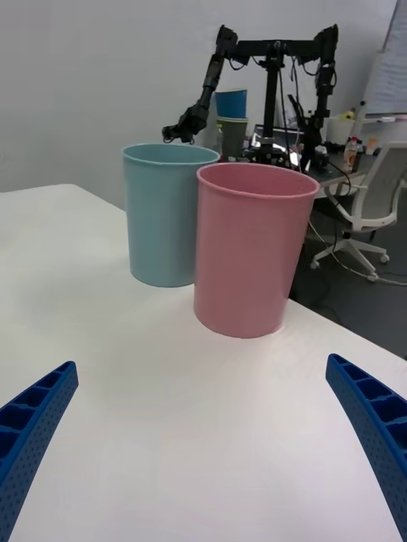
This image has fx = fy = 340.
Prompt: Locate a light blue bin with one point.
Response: (165, 216)

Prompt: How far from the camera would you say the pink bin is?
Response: Close to 0.42 m.

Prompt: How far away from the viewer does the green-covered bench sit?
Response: I can't answer that: there isn't a green-covered bench in the photo.

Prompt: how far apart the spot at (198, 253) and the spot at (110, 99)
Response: Straight line: 1.43 m.

